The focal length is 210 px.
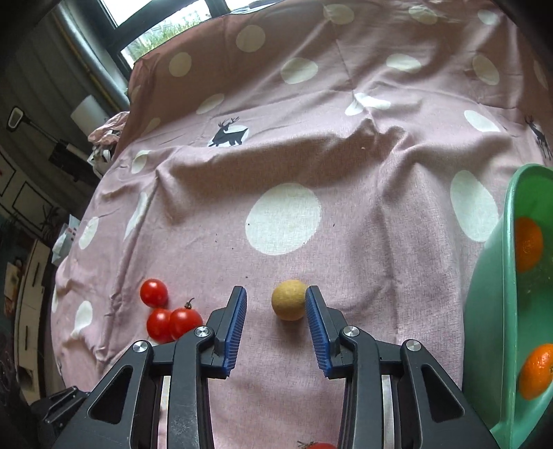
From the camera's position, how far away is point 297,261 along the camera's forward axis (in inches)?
6.43

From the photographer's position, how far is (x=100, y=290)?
216mm

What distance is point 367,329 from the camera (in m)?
0.117

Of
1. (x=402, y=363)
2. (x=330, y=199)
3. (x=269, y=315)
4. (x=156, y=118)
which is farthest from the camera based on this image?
(x=156, y=118)

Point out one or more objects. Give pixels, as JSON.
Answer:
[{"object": "green bowl", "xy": [490, 310]}]

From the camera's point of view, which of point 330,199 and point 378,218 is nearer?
point 378,218

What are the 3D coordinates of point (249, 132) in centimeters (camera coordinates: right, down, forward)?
(-3.7, -14.6, 27.2)

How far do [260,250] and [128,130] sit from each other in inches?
22.57

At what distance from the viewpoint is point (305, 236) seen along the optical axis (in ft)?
0.564

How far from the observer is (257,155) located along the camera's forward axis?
0.200m

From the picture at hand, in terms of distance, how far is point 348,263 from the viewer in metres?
0.147

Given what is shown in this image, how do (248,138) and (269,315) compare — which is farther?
(248,138)

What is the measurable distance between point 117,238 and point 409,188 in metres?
0.356

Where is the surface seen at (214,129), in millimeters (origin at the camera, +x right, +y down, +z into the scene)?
(-100, -176, 308)

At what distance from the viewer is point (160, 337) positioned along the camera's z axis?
144mm

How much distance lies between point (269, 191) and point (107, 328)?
0.715 feet

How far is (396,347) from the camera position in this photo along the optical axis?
69 millimetres

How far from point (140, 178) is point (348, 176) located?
31.5 cm
